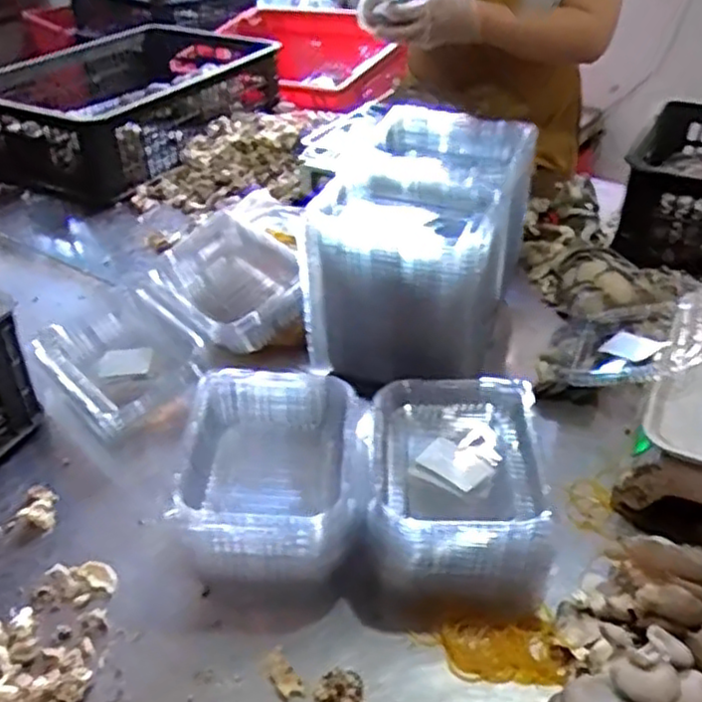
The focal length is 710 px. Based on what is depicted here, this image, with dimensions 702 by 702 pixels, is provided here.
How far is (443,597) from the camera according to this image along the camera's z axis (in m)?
0.60

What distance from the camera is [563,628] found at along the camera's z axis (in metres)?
0.59

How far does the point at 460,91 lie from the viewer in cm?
137.9

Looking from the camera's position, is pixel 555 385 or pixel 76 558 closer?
pixel 76 558

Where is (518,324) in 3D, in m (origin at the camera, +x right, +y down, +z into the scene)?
(0.241, -0.038, 1.025)

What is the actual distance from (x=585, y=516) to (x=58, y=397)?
62.7 centimetres

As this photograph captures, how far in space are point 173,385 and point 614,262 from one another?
1.855 ft

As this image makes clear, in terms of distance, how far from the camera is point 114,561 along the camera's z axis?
68.6 cm

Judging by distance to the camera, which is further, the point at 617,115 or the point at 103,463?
the point at 617,115

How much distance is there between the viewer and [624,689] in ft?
1.61

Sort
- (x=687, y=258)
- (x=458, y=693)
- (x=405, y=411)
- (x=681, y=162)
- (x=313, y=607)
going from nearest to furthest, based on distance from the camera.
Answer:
(x=458, y=693) < (x=313, y=607) < (x=405, y=411) < (x=687, y=258) < (x=681, y=162)

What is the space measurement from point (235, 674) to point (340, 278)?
40.3 centimetres

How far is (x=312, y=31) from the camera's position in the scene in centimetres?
199.6

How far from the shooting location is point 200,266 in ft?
3.29

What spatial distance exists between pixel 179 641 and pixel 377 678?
0.563 feet

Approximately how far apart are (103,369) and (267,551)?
1.299ft

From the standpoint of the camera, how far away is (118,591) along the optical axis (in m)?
0.65

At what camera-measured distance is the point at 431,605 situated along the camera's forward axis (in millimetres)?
609

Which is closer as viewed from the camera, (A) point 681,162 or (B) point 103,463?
(B) point 103,463

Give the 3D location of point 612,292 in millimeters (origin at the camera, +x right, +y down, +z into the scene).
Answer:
(318, -71, 865)

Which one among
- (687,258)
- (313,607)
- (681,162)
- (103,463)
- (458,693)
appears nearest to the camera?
(458,693)

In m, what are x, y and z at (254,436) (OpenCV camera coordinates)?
(-0.098, 0.086, 0.725)

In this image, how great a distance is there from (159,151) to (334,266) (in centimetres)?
77.2
